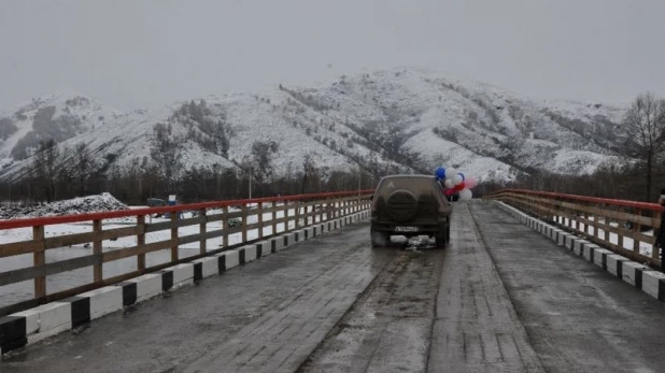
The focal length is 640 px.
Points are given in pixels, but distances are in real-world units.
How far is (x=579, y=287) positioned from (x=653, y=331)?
280 centimetres

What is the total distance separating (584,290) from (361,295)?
10.5ft

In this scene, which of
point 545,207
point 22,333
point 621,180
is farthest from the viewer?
point 621,180

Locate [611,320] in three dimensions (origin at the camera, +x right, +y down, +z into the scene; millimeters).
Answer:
(3027, 1458, 6977)

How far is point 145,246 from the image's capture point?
29.7 ft

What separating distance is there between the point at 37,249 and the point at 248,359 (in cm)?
273

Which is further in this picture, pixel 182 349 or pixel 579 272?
pixel 579 272

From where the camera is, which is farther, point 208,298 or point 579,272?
point 579,272

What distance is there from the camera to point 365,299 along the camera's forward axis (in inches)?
318

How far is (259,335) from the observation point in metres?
6.18

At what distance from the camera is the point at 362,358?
534 cm

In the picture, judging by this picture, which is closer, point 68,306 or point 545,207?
point 68,306

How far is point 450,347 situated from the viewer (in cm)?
570

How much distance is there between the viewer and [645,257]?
10109 millimetres

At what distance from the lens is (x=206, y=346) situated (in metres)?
5.81

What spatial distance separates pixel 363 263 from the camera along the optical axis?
11.8 metres

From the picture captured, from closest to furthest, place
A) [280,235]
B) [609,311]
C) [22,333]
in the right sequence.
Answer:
[22,333]
[609,311]
[280,235]

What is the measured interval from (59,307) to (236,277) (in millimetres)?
4060

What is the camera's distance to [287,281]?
9852 mm

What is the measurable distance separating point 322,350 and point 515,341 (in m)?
1.82

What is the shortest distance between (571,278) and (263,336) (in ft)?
19.5

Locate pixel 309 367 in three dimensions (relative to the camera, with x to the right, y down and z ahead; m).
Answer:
(-0.18, 1.43, 5.10)

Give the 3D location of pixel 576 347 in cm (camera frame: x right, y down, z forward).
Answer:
(218, 145, 577)
